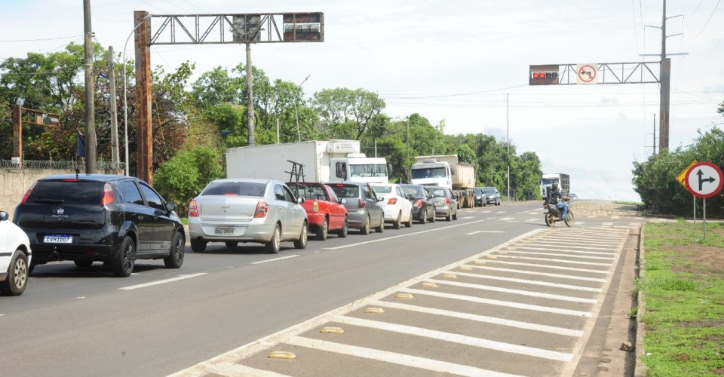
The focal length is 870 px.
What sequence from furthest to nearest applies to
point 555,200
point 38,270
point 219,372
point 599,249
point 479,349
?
1. point 555,200
2. point 599,249
3. point 38,270
4. point 479,349
5. point 219,372

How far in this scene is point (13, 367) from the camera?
660 centimetres

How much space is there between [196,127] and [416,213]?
27388mm

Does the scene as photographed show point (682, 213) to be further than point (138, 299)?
Yes

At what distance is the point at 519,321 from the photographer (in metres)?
9.64

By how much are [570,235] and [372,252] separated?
10.6 metres

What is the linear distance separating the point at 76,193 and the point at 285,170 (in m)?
26.0

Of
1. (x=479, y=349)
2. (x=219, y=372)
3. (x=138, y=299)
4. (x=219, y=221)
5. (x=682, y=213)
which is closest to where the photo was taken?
(x=219, y=372)

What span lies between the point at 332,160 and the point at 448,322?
30.9 metres

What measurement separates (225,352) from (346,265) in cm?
874

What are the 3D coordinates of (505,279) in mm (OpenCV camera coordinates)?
(2300, 1455, 13938)

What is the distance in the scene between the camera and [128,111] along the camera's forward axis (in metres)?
54.1

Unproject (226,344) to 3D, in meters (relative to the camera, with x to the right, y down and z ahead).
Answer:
(-1.21, 1.40, 7.81)

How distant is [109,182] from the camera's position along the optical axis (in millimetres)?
13508

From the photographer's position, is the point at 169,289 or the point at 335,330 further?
the point at 169,289

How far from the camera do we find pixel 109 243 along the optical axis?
13.0 m

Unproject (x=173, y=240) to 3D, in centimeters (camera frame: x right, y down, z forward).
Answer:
(-335, 92, 1552)

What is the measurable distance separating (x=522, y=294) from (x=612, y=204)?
69.0 m

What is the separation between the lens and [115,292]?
1146cm

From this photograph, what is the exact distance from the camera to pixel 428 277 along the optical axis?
1395cm

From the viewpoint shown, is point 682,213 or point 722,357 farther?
point 682,213

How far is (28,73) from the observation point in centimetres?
7369

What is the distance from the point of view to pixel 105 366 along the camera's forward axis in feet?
22.1
